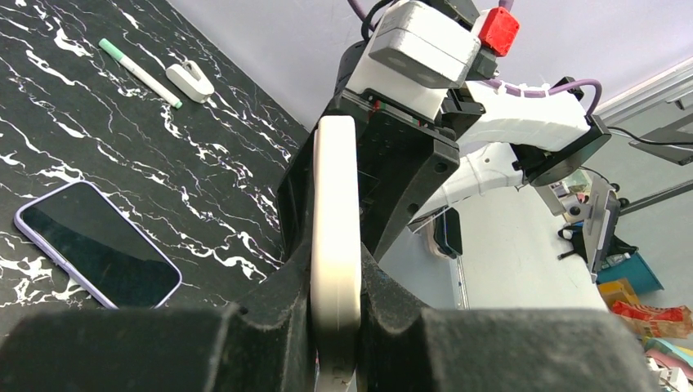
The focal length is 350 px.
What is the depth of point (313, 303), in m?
0.078
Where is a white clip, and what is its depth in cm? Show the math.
Location: (184, 73)
Opposite edges: (181, 89), (201, 70)
Span in the image = sqrt((201 - 181)**2 + (89 - 70)**2) = 28 px
Real span ~ 4.3 cm
Depth = focal length * real span / span in the image = 350 * 4.3 / 28 = 53.8 cm
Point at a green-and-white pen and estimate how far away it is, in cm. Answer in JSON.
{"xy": [105, 44], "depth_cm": 46.2}
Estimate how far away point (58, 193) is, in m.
0.340
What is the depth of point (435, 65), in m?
0.168
